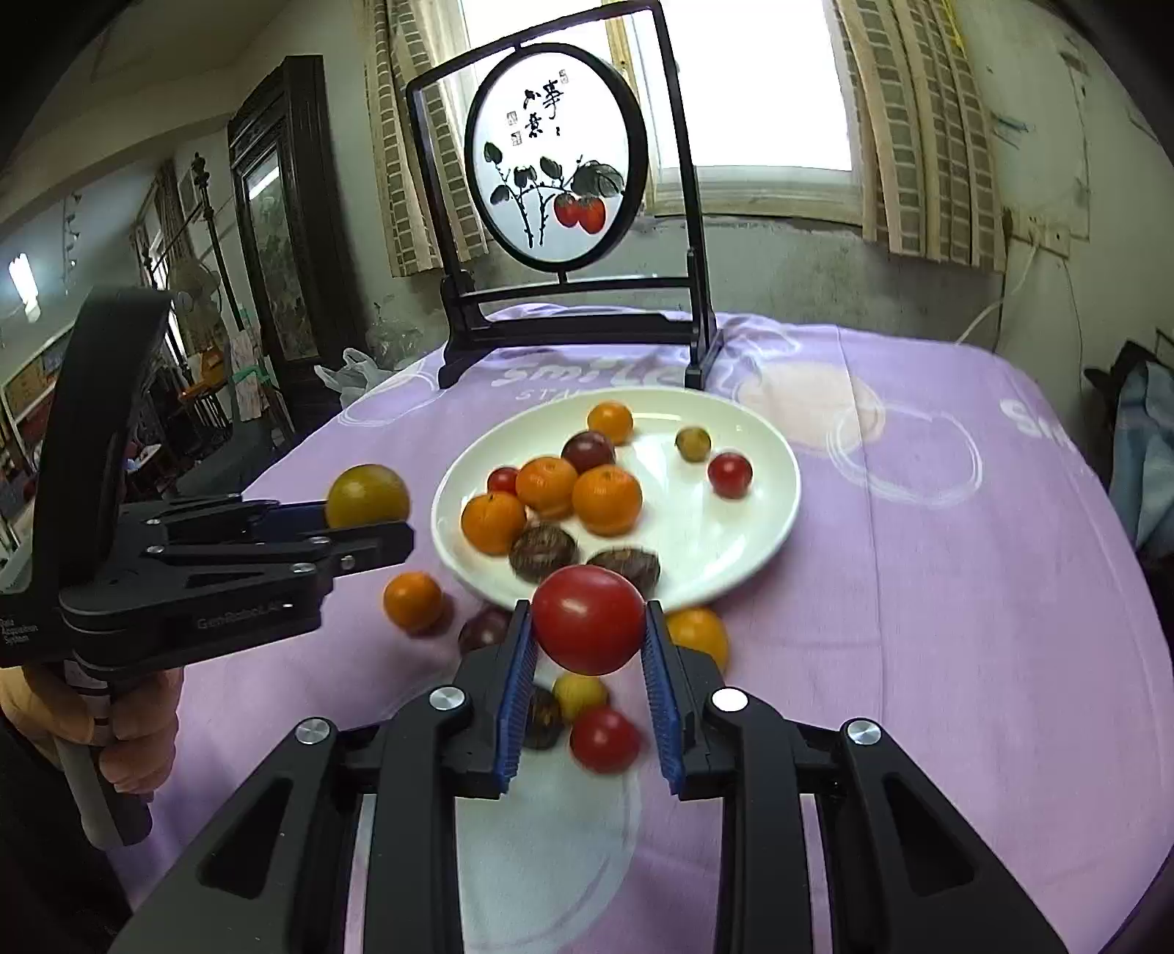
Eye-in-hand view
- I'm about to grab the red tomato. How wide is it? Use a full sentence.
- Edge to edge, the red tomato spans 2.8 cm.
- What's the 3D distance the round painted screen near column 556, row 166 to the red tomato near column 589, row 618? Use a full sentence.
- The straight-line distance between the round painted screen and the red tomato is 50.6 cm.
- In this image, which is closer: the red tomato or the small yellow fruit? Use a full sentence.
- In this photo, of the red tomato and the small yellow fruit, the one closer to the camera is the red tomato.
